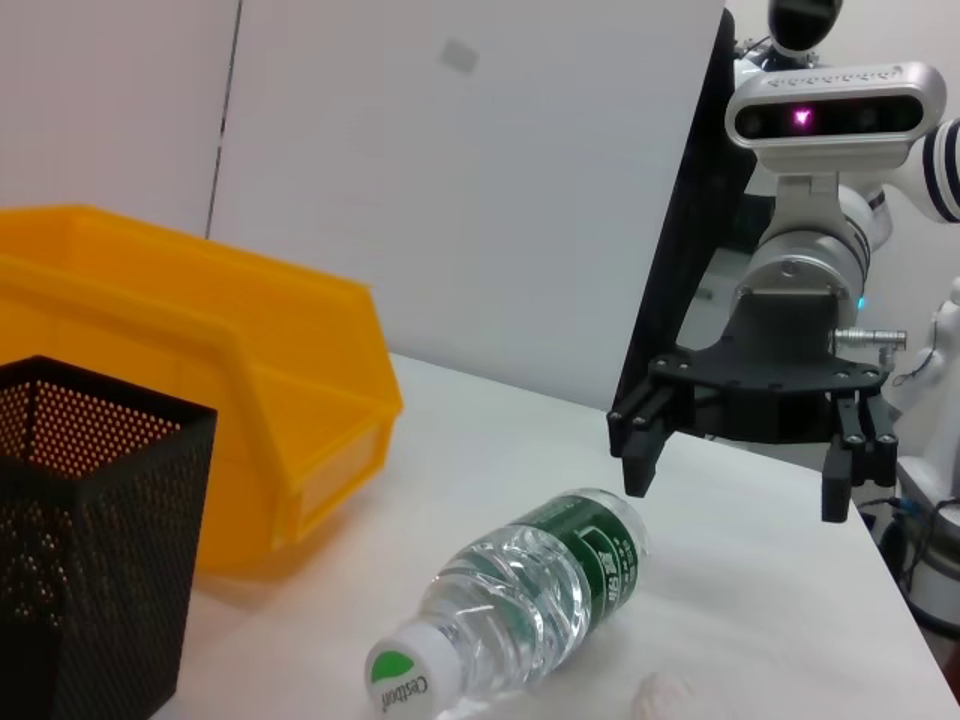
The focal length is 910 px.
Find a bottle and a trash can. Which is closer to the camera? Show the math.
Bottle: pixel (525, 602), depth ≈ 35.5 cm
Trash can: pixel (128, 548), depth ≈ 27.1 cm
Comparison: 27.1 < 35.5
Closer: trash can
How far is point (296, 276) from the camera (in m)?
0.492
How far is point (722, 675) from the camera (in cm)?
42.8
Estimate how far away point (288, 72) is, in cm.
79.5
